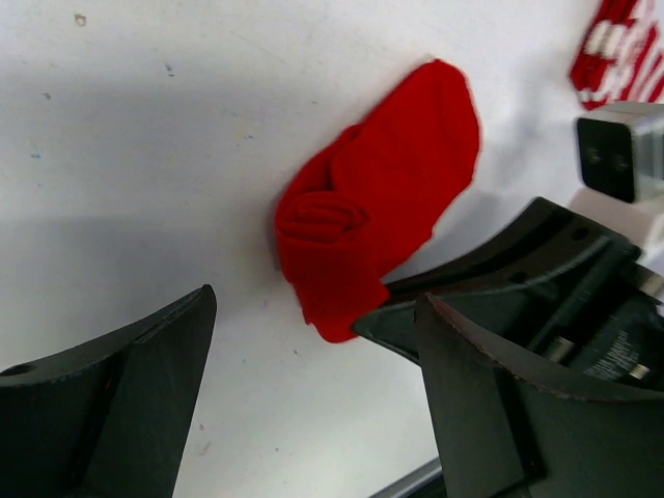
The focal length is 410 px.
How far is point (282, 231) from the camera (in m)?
0.163
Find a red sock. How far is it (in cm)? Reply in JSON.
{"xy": [347, 206], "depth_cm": 16.7}
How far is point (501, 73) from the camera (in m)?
0.236
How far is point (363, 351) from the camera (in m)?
0.245
